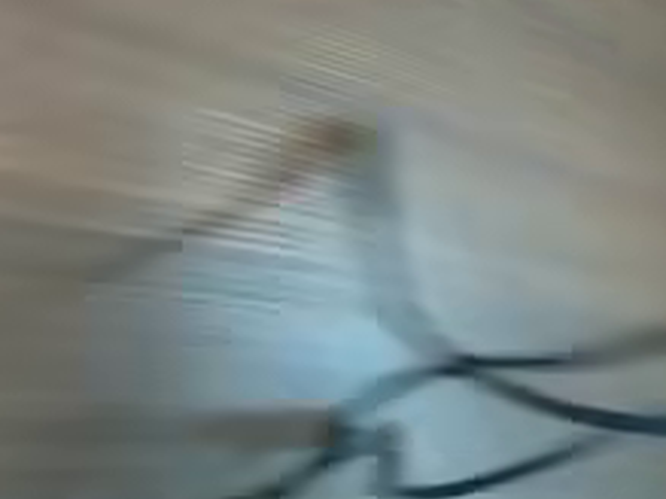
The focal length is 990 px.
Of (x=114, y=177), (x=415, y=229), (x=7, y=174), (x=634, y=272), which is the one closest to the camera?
(x=7, y=174)

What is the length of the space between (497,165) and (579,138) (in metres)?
0.062

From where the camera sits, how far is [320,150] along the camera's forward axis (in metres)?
0.349

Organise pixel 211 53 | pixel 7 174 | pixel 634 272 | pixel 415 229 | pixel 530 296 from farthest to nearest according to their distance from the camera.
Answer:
pixel 634 272
pixel 530 296
pixel 415 229
pixel 211 53
pixel 7 174

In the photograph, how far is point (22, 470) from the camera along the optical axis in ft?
0.914

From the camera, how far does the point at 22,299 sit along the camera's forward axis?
280 mm

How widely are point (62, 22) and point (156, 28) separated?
0.030 meters

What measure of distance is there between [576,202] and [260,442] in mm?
200

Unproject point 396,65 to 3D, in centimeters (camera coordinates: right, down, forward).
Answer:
(2.5, -6.9, 37.4)

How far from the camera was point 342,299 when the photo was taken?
355mm

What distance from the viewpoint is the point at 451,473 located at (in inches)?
15.41

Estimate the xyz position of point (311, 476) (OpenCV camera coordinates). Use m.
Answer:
(-0.006, 0.078, 0.344)

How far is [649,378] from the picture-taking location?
491 mm

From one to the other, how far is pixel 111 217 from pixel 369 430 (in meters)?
0.125

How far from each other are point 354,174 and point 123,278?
9.8 cm

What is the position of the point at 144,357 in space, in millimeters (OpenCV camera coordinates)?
(-54, 32, 303)

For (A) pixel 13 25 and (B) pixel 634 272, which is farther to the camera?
(B) pixel 634 272

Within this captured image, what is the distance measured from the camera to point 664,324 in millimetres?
501

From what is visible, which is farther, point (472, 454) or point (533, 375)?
point (533, 375)

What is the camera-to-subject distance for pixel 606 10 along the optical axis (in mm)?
468

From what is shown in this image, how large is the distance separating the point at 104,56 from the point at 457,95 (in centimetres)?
15.2

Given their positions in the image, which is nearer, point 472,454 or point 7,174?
point 7,174

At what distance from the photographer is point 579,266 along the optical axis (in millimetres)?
451
